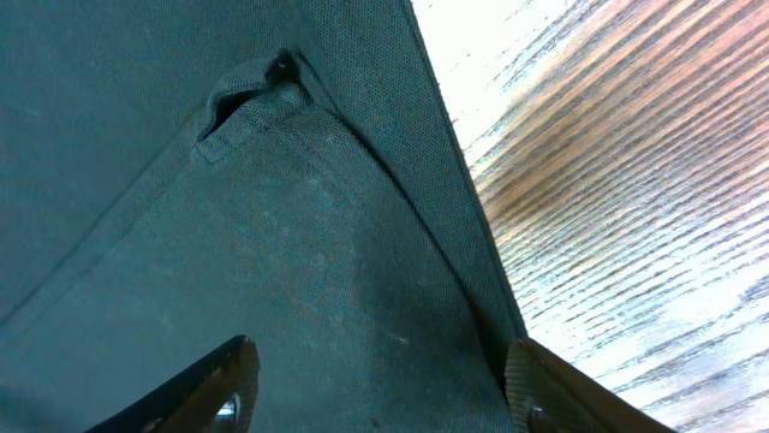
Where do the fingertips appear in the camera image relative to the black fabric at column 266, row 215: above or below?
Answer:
Below.
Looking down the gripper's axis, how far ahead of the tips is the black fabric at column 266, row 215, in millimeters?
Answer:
70 millimeters.
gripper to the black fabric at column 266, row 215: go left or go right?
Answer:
Left.
